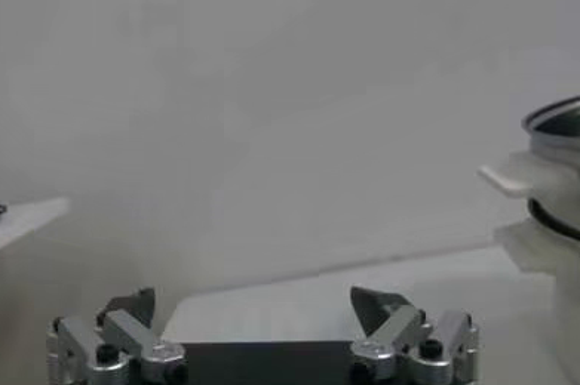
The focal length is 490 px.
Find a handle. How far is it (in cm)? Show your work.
Pixel: (525, 176)
Endpoints: (479, 173), (578, 178)
Size in the image = sqrt((578 - 479)^2 + (178 - 173)^2) = 99 px
True size: about 7.2 cm
Distance = focal length * true size / size in the image = 490 * 7.2 / 99 = 35.6 cm
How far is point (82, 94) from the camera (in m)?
0.75
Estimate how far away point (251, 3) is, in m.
0.68
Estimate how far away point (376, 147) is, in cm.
69.8
